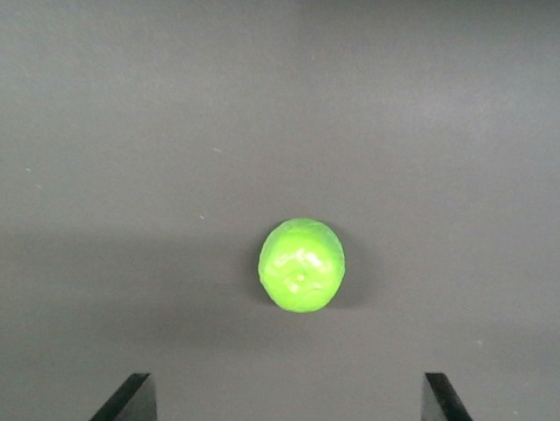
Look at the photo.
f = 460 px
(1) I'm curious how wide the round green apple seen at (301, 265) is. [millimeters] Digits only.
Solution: 68
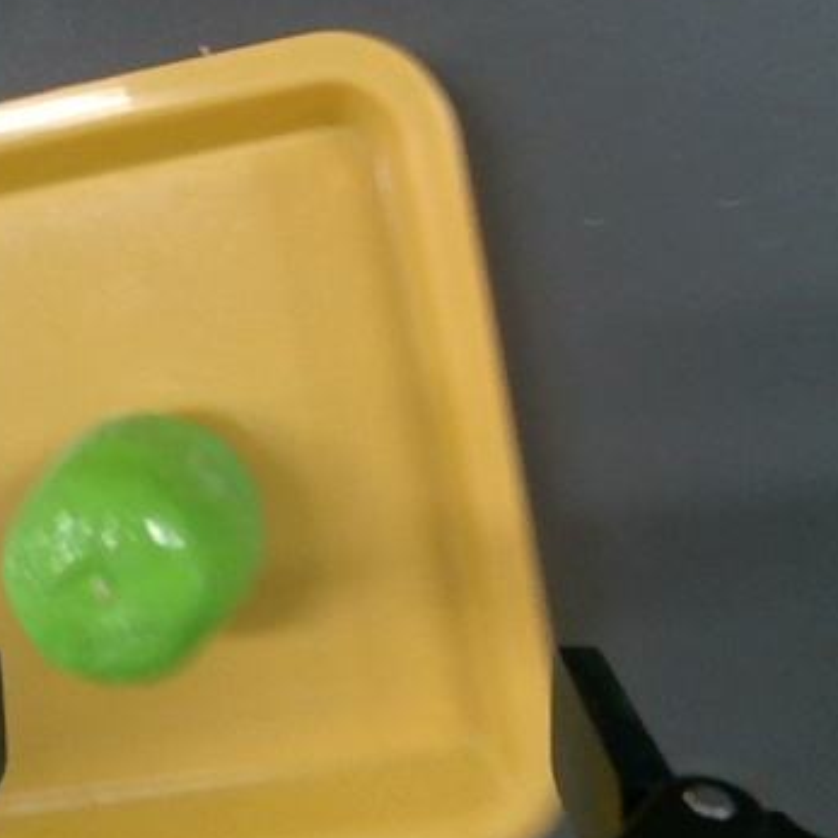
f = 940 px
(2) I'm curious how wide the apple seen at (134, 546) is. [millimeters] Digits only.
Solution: 82
